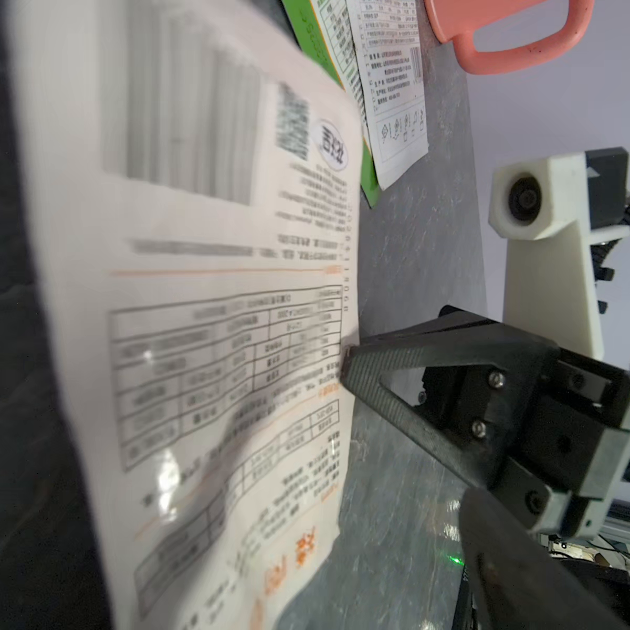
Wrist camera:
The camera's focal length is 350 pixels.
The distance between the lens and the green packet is 5 in.
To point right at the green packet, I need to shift 0 in to the left and 5 in up.
